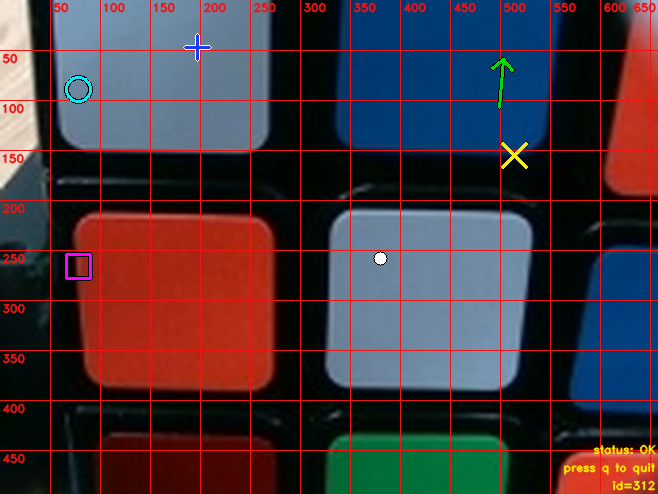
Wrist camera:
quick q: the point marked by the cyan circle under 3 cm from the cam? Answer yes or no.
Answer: no
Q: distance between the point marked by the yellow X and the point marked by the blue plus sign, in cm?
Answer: 2.6 cm
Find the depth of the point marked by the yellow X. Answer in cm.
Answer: 6.4 cm
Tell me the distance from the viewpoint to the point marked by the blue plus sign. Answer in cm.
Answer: 6.1 cm
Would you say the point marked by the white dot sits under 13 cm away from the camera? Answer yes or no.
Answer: yes
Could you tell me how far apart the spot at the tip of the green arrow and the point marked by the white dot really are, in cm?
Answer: 1.9 cm
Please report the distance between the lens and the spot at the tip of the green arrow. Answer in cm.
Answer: 6.2 cm
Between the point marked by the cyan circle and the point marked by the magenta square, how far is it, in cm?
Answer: 1.5 cm
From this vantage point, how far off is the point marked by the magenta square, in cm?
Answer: 6.8 cm
